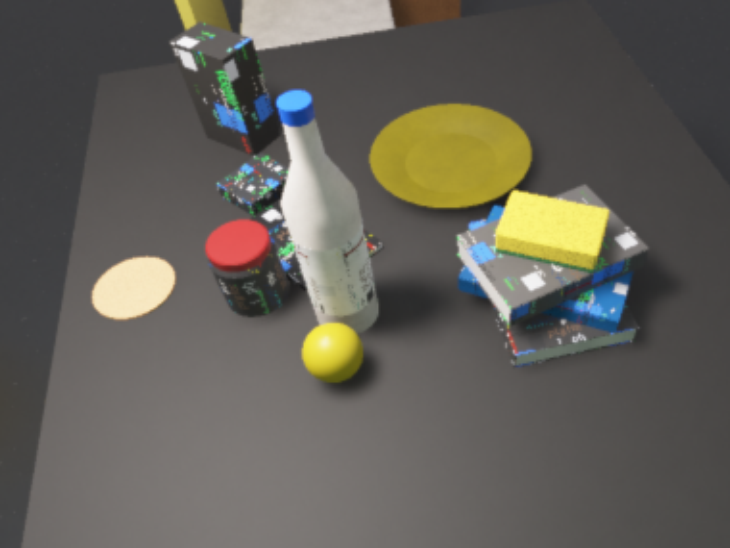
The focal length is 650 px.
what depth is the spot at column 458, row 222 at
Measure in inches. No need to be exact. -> Approximately 35 inches
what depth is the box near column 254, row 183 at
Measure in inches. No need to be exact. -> Approximately 38 inches
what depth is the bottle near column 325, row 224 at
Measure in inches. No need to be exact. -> Approximately 26 inches
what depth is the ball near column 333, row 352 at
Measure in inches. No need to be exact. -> Approximately 28 inches
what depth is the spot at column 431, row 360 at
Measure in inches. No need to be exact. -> Approximately 30 inches
